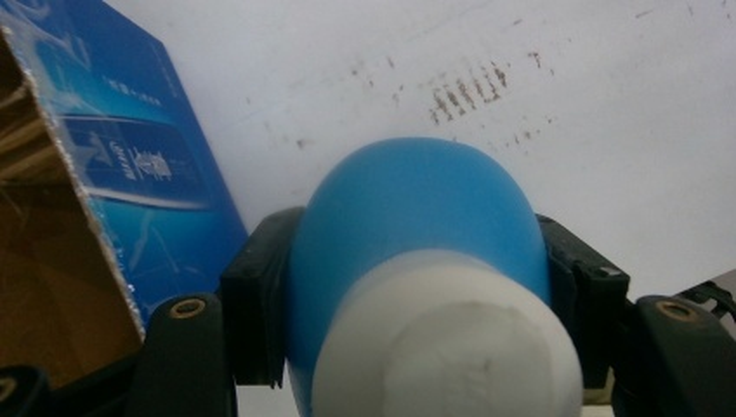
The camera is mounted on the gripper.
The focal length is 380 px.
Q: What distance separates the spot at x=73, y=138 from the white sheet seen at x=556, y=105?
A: 33.8 cm
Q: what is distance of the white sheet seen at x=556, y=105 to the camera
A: 32.4 cm
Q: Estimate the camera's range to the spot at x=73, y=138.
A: 16.7 cm
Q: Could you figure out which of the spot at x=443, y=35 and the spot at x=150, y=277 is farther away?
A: the spot at x=443, y=35
